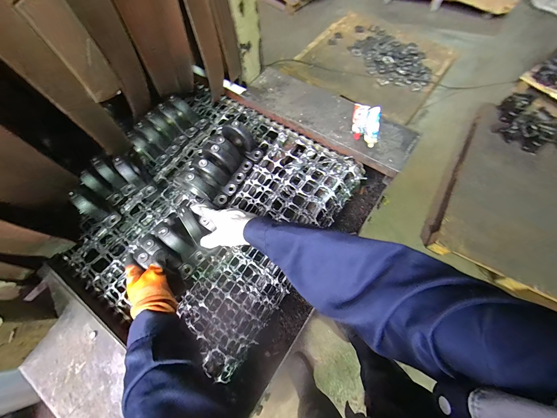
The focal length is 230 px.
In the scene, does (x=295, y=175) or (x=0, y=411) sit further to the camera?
(x=0, y=411)

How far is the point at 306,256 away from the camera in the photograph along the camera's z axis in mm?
349

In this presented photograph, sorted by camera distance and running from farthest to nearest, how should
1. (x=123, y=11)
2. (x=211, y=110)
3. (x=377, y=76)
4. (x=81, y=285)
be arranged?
(x=377, y=76) → (x=211, y=110) → (x=81, y=285) → (x=123, y=11)

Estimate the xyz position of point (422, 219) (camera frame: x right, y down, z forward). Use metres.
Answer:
(0.873, 0.061, 1.417)

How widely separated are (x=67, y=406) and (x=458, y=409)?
0.575 metres

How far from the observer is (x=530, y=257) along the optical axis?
118.7 centimetres

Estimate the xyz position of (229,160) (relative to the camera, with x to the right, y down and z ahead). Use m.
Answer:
(-0.122, -0.120, 0.584)

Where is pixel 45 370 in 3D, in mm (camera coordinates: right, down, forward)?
(-422, 292, 424)

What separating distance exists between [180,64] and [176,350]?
0.603 metres

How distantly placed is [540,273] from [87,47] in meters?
1.883

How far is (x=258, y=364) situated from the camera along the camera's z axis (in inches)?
22.31

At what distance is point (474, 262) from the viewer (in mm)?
1195

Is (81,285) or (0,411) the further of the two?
(0,411)

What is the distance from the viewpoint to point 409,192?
1.431 metres

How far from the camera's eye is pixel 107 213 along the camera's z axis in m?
0.578

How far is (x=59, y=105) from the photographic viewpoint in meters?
0.382

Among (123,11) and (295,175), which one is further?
(295,175)

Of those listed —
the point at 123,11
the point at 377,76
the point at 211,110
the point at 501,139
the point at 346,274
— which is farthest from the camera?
the point at 377,76

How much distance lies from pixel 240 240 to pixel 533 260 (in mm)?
1577

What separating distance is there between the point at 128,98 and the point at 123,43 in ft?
0.369

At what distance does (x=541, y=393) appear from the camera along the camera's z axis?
0.534 ft

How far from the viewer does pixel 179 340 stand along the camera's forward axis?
1.218ft

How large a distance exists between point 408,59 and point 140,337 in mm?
2411
